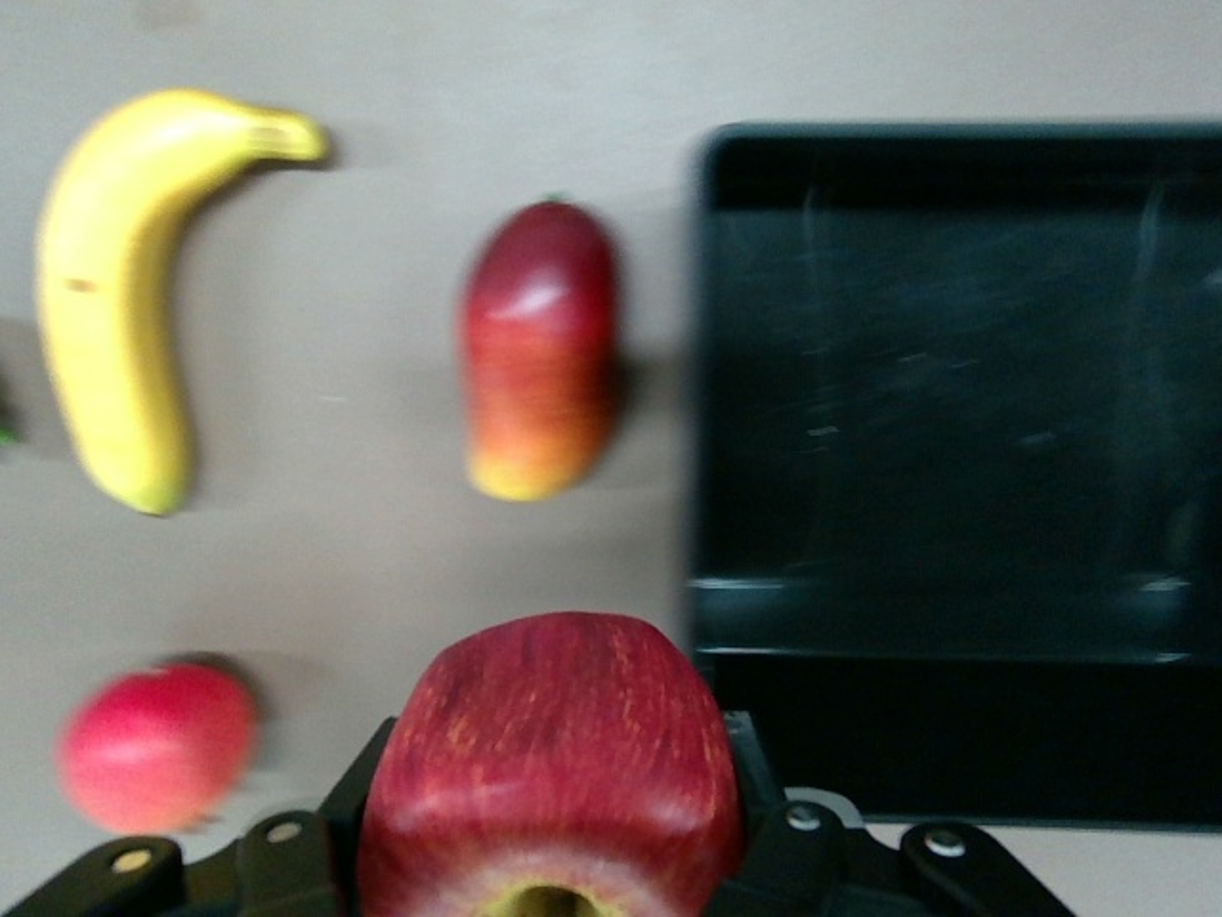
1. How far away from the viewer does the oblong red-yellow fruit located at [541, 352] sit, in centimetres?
26.8 centimetres or so.
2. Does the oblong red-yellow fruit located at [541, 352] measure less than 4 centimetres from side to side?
No.
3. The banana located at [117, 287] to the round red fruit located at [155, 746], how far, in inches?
Approximately 7.9 inches.
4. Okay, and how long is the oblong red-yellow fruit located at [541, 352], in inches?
My estimate is 4.5 inches.
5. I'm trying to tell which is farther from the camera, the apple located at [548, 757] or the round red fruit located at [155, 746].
The round red fruit, by depth.
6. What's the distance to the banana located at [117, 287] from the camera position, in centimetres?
It's roughly 29.4 centimetres from the lens.
